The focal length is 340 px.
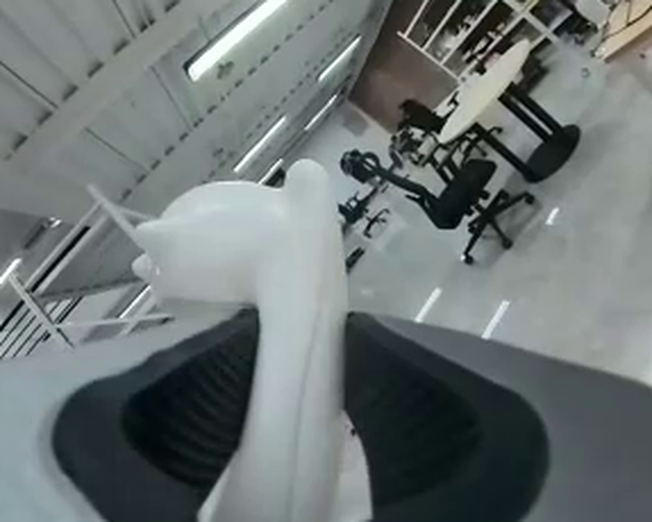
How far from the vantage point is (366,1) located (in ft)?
12.834

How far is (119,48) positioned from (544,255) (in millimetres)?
2683

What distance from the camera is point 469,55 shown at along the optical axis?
399.5 cm

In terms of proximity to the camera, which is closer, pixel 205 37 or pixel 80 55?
pixel 80 55

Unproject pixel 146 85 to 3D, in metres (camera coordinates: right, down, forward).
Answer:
(-1.321, -1.208, 2.069)

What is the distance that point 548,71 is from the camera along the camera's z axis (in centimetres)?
291.8

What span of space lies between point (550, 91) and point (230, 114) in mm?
3471

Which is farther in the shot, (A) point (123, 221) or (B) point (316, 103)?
(B) point (316, 103)

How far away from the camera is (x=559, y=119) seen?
2.244 meters

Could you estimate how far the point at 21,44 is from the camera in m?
1.020

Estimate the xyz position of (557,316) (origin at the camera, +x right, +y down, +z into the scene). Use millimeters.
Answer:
(988, 291, 1412)

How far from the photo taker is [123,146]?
2446 mm

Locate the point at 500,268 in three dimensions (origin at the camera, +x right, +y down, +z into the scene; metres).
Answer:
(1.036, 0.089, 2.015)

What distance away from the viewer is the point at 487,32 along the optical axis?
3.621 metres

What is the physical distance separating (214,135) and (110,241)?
281.2cm

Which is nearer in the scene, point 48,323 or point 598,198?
point 48,323

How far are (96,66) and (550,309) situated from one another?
8.855 feet

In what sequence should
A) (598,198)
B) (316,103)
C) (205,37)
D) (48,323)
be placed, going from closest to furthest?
1. (48,323)
2. (598,198)
3. (205,37)
4. (316,103)

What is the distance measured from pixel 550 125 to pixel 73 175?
11.089 ft

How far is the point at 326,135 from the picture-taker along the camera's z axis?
5.018 meters

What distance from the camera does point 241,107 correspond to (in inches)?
151.96

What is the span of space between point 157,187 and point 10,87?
2.499m

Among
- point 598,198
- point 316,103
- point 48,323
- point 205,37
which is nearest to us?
point 48,323
